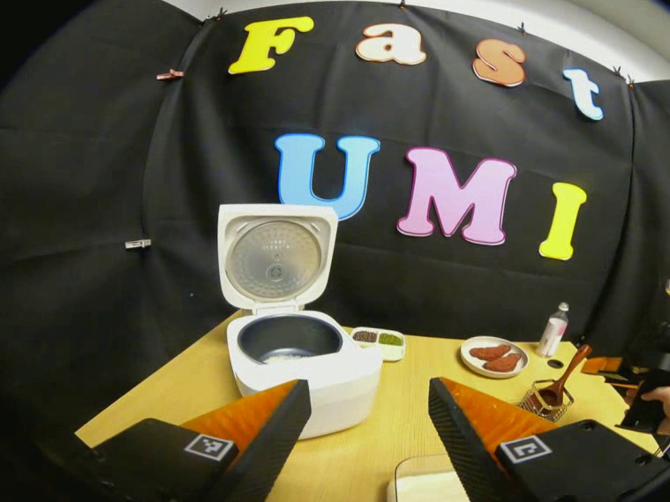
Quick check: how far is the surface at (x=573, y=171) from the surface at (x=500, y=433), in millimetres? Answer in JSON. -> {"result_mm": 1035}
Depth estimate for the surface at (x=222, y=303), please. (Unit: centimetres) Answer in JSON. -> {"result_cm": 97.9}
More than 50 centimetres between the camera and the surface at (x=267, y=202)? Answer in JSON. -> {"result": true}
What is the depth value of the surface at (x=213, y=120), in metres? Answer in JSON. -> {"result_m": 0.849}
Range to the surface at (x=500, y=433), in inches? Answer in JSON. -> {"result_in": 2.9}
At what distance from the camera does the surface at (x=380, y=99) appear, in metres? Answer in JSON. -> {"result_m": 0.768}
